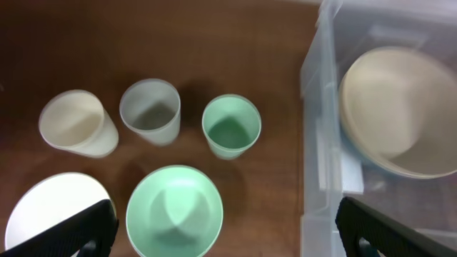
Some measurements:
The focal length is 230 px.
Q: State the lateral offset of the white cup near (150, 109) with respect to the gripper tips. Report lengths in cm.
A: Left 12 centimeters.
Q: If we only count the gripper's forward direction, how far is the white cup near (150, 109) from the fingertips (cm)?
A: Approximately 27 centimeters.
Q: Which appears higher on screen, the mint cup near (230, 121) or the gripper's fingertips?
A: The mint cup near (230, 121).
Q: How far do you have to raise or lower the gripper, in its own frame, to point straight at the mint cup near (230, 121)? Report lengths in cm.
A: Down 8 centimeters.
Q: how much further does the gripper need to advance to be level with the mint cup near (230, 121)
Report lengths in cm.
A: Approximately 27 centimeters.
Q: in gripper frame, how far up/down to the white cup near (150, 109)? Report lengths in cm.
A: Down 6 centimeters.
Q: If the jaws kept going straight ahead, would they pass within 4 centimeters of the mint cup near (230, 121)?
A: Nope.
